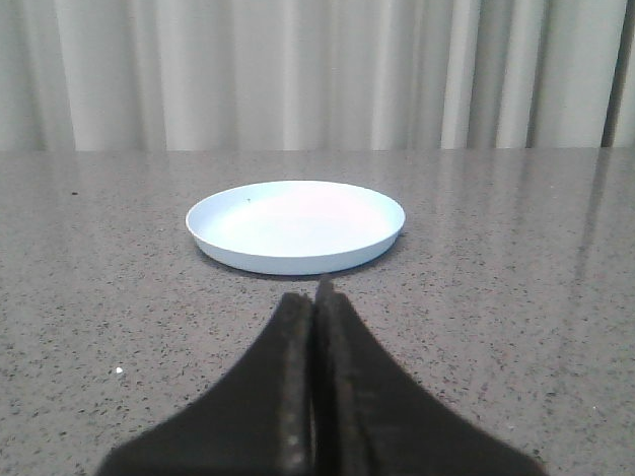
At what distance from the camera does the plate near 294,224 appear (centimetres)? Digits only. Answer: 45.3
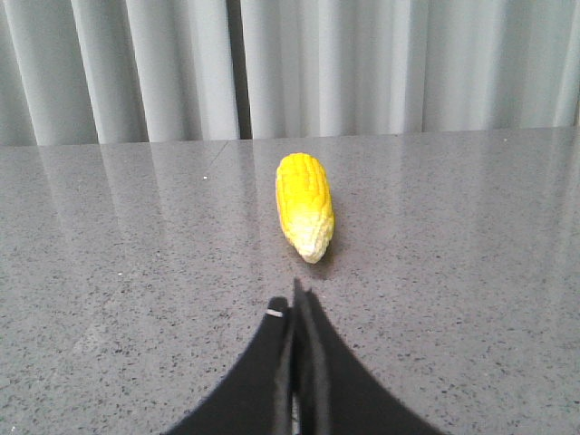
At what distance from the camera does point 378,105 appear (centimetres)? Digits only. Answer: 71.2
